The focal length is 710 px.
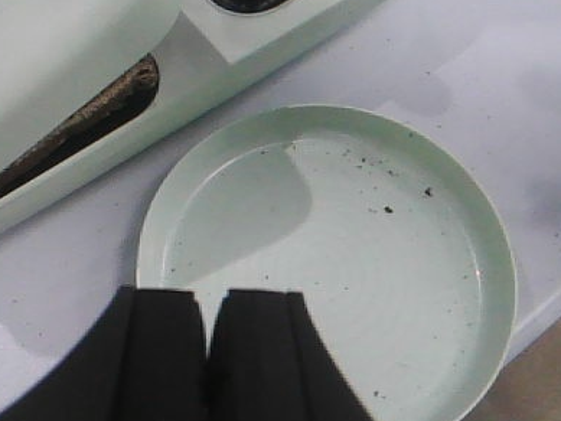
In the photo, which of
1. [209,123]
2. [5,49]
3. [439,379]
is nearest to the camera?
[5,49]

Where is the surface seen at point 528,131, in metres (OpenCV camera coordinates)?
(0.139, -0.045, 0.417)

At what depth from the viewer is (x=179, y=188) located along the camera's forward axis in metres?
0.377

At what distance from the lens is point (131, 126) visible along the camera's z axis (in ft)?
1.125

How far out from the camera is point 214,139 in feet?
1.254

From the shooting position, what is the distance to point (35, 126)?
11.54 inches

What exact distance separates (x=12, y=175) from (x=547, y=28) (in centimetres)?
32.6

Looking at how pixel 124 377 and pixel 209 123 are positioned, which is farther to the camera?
pixel 209 123

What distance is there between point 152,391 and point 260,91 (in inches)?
13.74

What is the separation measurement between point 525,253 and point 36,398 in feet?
1.134

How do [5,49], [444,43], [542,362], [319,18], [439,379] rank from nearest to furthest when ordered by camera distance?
[5,49], [439,379], [319,18], [444,43], [542,362]

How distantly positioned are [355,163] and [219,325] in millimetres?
306

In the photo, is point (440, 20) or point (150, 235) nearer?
point (150, 235)

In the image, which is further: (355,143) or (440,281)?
(355,143)

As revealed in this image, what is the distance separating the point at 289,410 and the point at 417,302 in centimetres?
29.5

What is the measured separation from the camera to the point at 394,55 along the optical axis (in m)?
0.436

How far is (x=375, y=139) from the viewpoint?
1.312 ft

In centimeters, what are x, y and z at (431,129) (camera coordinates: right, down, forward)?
(8.6, -4.7, 41.5)

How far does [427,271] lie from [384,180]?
0.180ft

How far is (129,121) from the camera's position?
341mm

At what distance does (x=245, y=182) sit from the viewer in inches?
15.34

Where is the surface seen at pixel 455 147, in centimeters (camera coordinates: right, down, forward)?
(9.7, -3.6, 41.1)

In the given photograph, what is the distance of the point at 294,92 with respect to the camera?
1.383 ft
